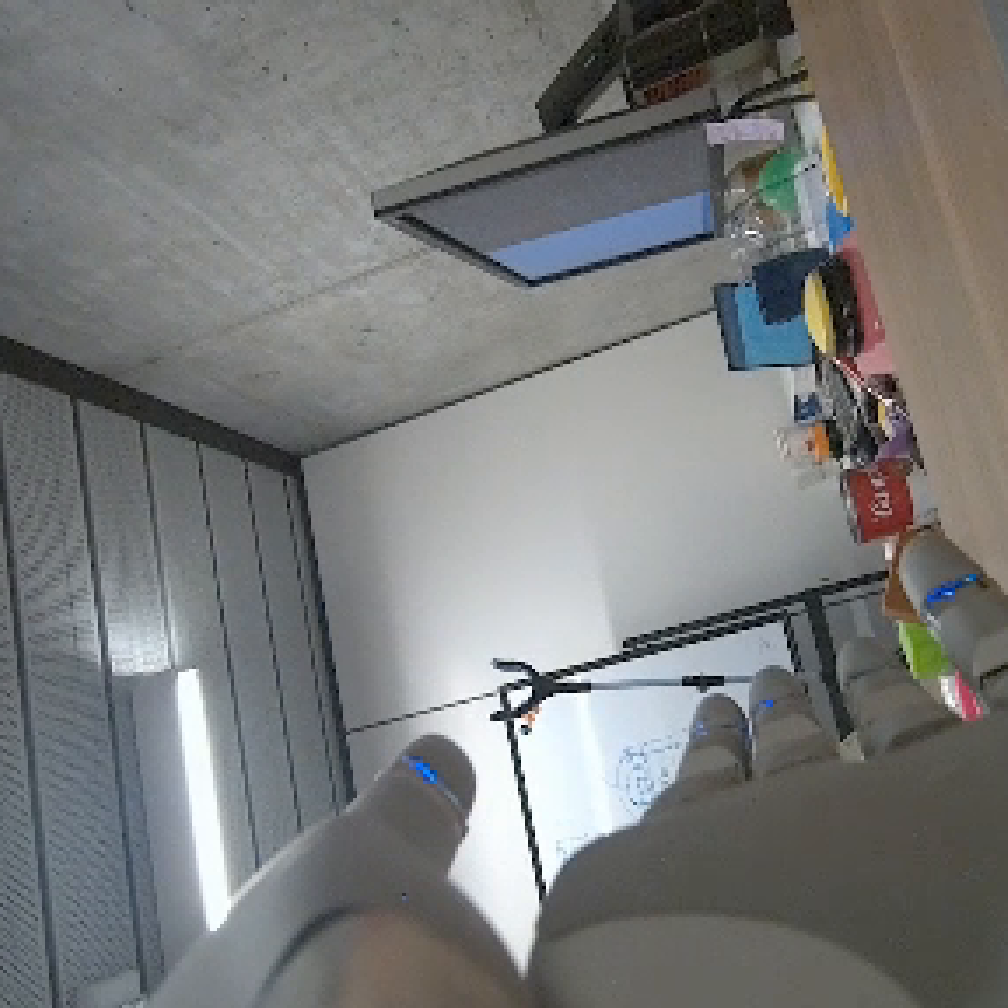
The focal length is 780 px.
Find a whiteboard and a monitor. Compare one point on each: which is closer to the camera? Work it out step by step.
Whiteboard: pixel (603, 743), depth ~ 204.4 cm
Monitor: pixel (589, 197), depth ~ 91.4 cm
Comparison: 91.4 < 204.4
Closer to the camera: monitor
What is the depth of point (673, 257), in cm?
205.5
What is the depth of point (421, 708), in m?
2.467
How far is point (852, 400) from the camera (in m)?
0.937
